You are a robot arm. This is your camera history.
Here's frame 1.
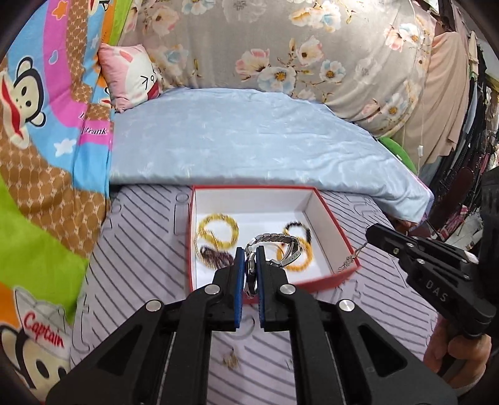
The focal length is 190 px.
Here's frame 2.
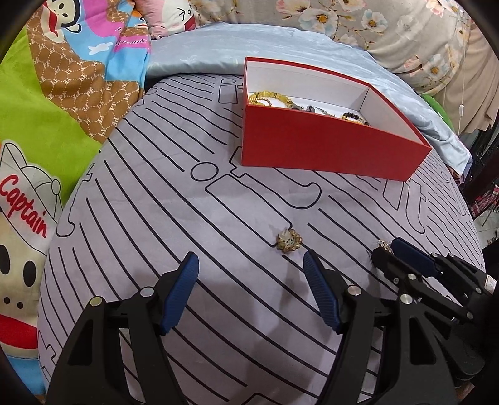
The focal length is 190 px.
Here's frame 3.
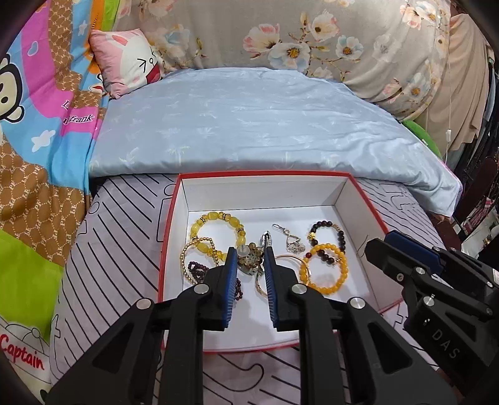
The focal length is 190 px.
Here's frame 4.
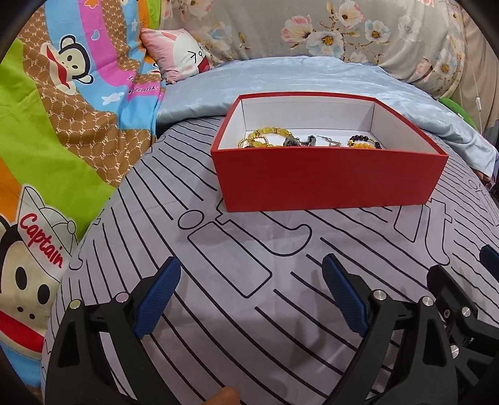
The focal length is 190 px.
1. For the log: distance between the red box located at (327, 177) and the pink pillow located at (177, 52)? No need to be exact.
912 mm.
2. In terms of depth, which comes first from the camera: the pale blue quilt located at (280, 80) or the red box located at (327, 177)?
The red box.
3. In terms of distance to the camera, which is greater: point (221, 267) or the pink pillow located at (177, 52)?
The pink pillow located at (177, 52).
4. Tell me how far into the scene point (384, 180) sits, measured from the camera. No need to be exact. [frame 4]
136 mm.
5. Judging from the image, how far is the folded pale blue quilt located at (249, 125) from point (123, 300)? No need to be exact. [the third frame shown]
378 mm.
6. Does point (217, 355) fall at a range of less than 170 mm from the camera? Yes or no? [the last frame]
Yes.
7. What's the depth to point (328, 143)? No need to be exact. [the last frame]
252 mm.
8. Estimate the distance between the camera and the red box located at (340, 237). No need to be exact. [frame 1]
283 mm.
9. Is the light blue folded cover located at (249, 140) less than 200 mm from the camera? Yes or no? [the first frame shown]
No.
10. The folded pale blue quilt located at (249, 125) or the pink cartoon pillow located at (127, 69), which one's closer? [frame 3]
The folded pale blue quilt.
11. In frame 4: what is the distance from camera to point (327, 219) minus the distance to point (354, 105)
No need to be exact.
-88 mm.
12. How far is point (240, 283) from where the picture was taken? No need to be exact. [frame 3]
192 mm.
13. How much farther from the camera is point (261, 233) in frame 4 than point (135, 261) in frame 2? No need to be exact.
38 mm.
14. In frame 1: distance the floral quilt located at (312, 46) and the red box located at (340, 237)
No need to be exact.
1057 mm.
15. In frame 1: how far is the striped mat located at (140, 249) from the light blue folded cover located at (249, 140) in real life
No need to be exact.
410 mm.
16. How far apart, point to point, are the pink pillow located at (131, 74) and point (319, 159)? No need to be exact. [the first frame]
829 mm.
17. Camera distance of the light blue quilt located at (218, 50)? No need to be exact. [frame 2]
333 mm.
